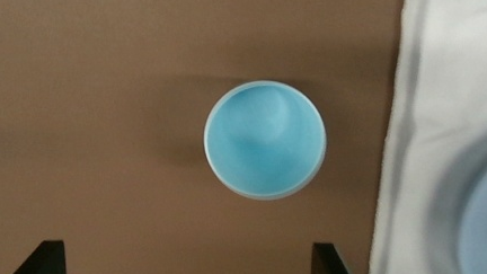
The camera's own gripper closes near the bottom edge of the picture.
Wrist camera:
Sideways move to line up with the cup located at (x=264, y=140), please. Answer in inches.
right: 2.0
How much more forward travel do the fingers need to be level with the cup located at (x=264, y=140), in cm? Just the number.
19.7
